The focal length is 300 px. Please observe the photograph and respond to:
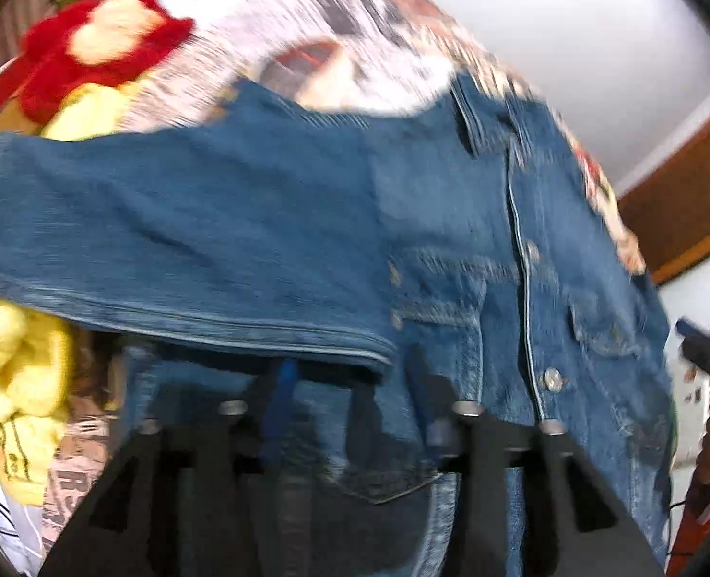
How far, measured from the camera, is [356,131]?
0.677 feet

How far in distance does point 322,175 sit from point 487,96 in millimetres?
215

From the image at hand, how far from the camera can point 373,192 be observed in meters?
0.185

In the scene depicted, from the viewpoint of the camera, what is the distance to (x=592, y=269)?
0.229 metres

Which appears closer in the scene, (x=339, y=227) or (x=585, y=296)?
(x=339, y=227)

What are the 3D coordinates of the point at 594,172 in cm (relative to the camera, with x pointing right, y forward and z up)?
(48.8, 41.7, 22.8)

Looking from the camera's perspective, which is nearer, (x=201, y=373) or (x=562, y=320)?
(x=201, y=373)

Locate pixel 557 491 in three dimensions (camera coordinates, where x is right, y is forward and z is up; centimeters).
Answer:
(4.7, 4.3, -4.7)

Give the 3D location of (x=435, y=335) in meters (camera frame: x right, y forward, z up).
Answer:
(0.048, 0.170, -0.028)

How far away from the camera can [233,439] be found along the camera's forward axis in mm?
62

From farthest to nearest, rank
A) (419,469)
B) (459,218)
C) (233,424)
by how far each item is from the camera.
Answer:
(459,218) → (419,469) → (233,424)

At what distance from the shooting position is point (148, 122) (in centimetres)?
15.7

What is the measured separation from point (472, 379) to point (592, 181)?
1.619 feet

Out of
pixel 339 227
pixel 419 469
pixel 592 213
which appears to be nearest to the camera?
pixel 419 469

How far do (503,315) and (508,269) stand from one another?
0.037 meters

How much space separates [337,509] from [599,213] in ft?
1.382

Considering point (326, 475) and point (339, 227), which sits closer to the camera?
point (326, 475)

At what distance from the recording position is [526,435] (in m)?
0.065

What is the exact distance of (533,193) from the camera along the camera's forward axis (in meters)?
0.227

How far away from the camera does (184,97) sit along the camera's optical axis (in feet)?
0.624

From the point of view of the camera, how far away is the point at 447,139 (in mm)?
236

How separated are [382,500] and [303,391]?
67 mm

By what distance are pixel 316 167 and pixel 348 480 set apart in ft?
0.570
